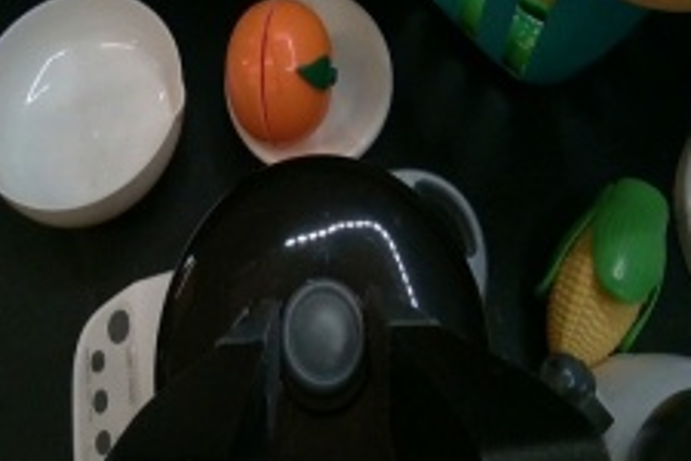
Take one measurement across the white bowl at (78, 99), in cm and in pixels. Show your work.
Physical size ≈ 12.0 cm
Edges: (5, 31), (155, 181)
Size in the image = sqrt((155 - 5)^2 + (181 - 31)^2) = 212 px
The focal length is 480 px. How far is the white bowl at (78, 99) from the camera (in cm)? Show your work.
Depth = focal length * physical size / size in the image = 480 * 12.0 / 212 = 27.2 cm
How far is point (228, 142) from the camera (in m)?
0.30
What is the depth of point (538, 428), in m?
0.07
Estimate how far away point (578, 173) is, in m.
0.28
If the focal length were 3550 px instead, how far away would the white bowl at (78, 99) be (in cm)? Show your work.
Depth = focal length * physical size / size in the image = 3550 * 12.0 / 212 = 200.9 cm
